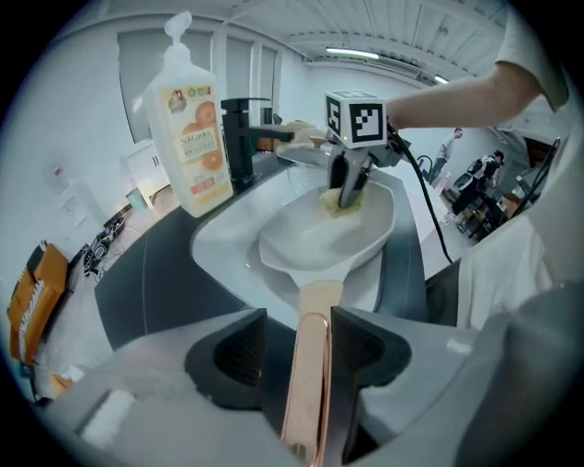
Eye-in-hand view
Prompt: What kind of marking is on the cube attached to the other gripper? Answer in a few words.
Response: Black-and-white square marker pattern

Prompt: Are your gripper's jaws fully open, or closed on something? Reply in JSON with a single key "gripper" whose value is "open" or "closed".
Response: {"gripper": "closed"}

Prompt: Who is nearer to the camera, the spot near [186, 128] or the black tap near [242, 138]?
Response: spot near [186, 128]

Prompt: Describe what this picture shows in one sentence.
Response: Your gripper holds a white pan by its handle over a white sink while another gripper, guided by a person's arm, presses a yellowish sponge into the pan, with a pump bottle and a black tap nearby.

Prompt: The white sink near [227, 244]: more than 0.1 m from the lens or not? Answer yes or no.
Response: Yes

